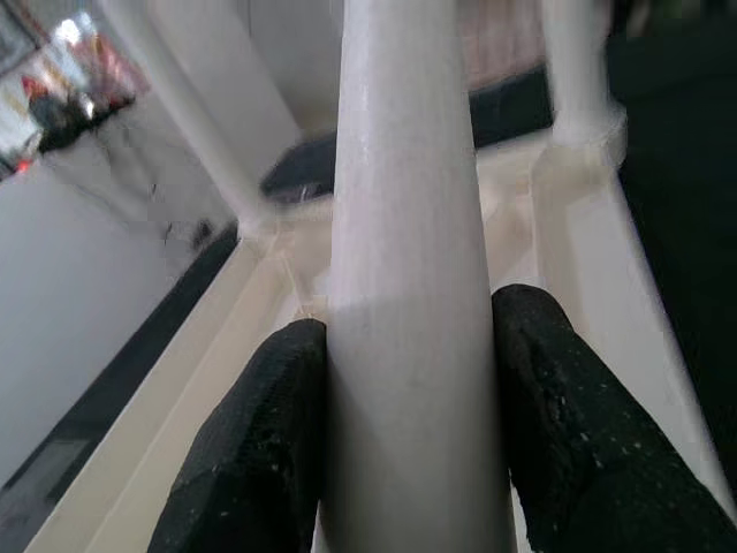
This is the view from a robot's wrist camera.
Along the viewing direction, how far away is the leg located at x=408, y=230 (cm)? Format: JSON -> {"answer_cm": 8.3}
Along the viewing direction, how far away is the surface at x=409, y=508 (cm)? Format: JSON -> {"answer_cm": 6.9}
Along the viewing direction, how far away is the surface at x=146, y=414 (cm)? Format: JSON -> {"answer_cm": 30.8}
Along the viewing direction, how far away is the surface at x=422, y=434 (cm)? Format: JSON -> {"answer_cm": 7.2}
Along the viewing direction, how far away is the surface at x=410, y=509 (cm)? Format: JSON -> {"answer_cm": 6.9}
